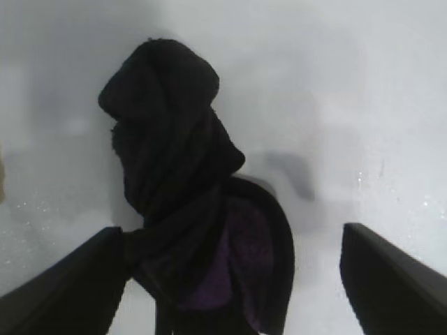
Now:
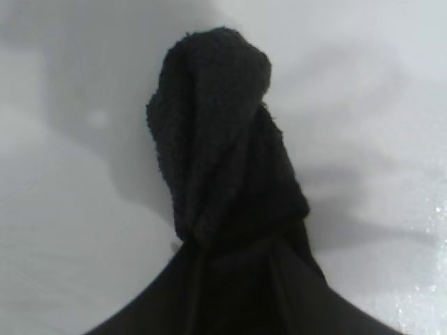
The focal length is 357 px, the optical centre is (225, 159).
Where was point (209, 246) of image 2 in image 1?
on the gripper
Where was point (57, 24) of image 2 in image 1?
out of view
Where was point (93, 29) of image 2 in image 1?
out of view
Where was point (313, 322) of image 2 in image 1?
on the gripper
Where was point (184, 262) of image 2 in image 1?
on the gripper
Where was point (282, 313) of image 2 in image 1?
on the gripper
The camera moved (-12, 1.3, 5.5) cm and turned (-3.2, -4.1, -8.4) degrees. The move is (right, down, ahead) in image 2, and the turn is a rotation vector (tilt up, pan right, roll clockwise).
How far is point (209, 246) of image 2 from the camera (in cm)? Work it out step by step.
Same point in image 1: it moves with the camera, so can't triangulate
Depth ~ 10.1 cm
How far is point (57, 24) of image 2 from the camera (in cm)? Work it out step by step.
Same point in image 1: out of view, so can't triangulate
Depth ~ 13.7 cm
